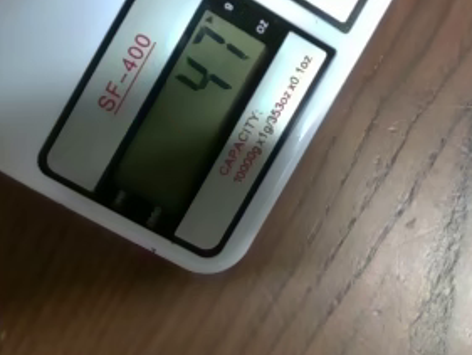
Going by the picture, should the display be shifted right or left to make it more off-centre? Left
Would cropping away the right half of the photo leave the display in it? Yes
